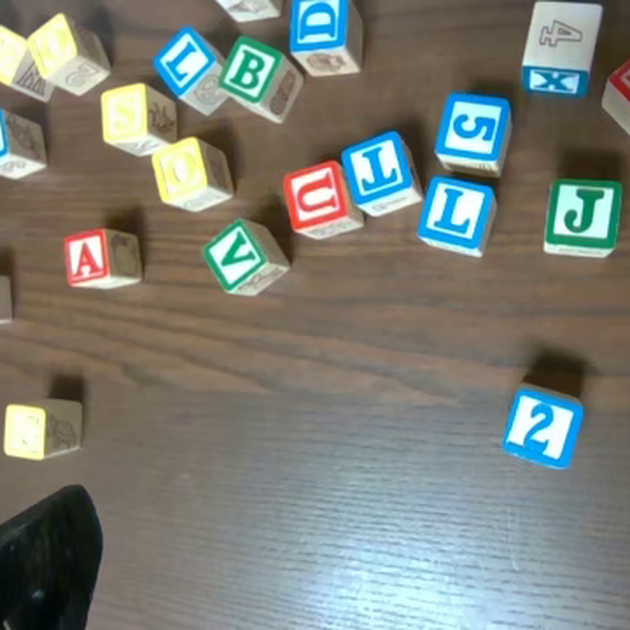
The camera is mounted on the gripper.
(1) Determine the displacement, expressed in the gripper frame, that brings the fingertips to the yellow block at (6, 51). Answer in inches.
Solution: 8.9 inches left, 2.9 inches up, 12.2 inches forward
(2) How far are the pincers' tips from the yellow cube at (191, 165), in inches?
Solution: approximately 10.2 inches
